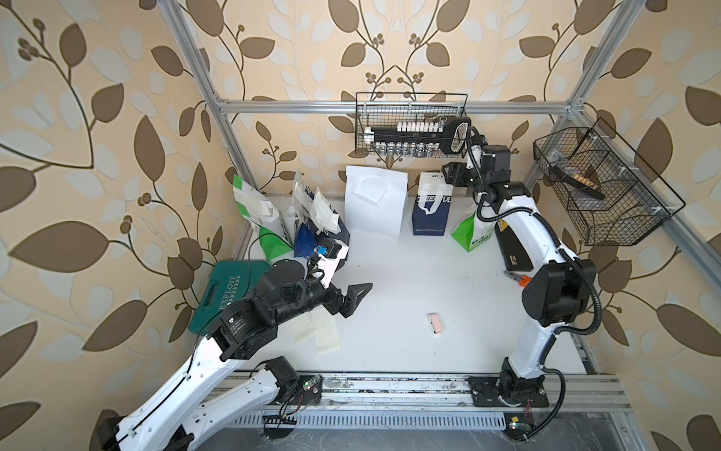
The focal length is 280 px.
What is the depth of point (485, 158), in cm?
67.8
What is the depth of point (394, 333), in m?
0.857
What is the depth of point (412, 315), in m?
0.883
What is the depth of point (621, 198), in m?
0.718
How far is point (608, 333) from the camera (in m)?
0.807
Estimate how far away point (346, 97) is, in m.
0.921
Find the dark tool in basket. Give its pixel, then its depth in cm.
(576, 182), 75.0 cm
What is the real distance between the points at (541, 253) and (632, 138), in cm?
49.8
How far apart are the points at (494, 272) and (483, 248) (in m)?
0.104
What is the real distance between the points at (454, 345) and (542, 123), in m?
0.834
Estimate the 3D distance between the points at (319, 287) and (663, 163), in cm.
83.9
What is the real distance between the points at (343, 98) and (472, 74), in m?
0.421
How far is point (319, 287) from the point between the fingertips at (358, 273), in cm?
11.8
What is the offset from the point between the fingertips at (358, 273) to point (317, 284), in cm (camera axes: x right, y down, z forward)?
-7.6, 0.4, -9.1
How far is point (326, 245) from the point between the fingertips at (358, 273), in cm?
14.4
